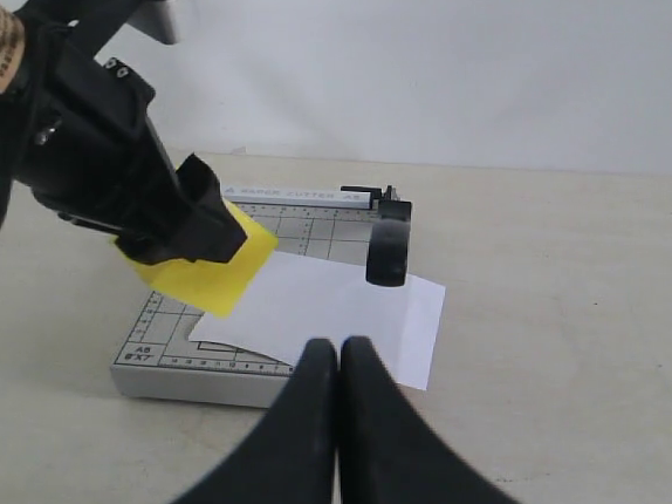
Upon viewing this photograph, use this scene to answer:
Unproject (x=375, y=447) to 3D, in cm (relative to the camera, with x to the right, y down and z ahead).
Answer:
(0.5, 2.6, 8.0)

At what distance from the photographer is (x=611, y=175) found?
66.2cm

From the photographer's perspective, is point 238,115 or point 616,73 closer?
point 616,73

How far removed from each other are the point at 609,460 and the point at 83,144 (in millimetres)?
367

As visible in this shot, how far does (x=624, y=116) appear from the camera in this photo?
61.7 cm

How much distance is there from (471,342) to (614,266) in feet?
0.570

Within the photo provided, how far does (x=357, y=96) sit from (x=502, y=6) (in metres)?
0.177

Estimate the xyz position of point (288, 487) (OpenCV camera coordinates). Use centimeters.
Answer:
(-0.5, 2.7, 6.9)

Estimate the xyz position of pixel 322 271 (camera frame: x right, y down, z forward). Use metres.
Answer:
(-0.011, 0.016, 0.478)

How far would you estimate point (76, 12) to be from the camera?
0.811ft

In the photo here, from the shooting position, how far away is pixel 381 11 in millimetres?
581

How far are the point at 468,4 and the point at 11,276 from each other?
50.6 cm

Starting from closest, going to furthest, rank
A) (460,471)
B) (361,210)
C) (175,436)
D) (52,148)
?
1. (460,471)
2. (52,148)
3. (175,436)
4. (361,210)

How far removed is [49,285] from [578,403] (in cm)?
44.9

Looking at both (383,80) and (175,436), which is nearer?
(175,436)

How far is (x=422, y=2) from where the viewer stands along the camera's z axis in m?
0.570

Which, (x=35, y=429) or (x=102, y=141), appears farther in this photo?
(x=35, y=429)

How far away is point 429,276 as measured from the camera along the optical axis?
20.90 inches

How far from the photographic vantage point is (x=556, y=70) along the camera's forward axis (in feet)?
1.951

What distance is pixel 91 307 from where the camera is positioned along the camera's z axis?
0.505 metres

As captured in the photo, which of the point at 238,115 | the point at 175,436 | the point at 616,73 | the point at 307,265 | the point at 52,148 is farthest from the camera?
the point at 238,115

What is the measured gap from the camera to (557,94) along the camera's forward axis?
611mm

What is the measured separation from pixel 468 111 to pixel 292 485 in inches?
24.30
